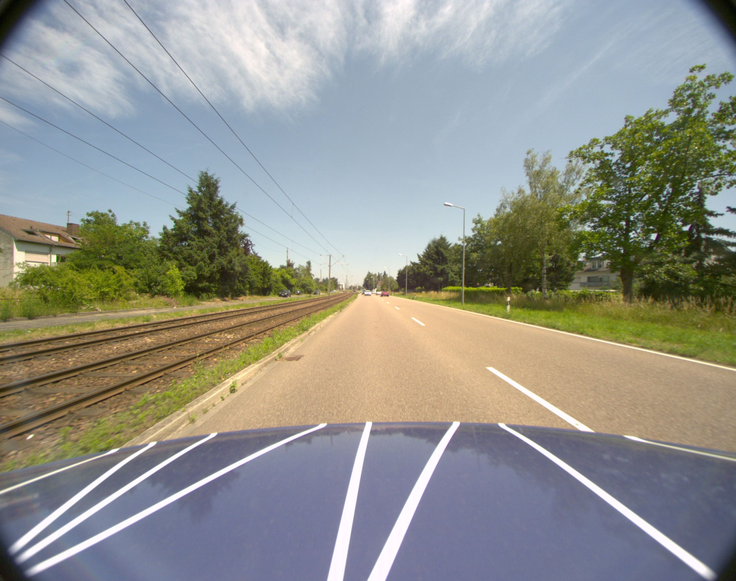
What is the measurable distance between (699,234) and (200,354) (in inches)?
1068

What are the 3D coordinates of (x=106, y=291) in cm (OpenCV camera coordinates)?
(-1749, -11, 1718)

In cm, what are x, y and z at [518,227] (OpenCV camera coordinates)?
(1198, -528, 2078)

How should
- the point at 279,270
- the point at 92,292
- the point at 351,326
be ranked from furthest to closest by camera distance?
the point at 279,270, the point at 92,292, the point at 351,326

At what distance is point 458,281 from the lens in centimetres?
6014

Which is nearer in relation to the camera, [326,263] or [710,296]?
[710,296]

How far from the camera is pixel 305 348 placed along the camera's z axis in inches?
300

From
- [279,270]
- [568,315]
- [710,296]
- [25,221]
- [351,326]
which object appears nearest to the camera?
[351,326]

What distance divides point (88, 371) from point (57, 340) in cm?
442

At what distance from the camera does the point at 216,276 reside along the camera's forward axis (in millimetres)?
29210

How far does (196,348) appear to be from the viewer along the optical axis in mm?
7439

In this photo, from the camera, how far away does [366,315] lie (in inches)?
657

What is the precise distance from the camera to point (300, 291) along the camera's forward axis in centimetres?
6718

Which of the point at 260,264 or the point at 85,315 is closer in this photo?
the point at 85,315

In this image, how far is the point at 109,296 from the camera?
1717 cm

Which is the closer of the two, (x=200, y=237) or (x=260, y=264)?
(x=200, y=237)

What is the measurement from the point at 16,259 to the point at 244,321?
129ft

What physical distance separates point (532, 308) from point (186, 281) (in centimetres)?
3179

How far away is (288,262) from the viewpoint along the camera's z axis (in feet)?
206

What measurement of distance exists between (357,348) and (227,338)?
479 centimetres

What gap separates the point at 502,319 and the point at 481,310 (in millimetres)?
3209

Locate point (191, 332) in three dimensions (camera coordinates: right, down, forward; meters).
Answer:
(-6.68, 1.47, 9.71)

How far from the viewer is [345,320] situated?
46.4ft
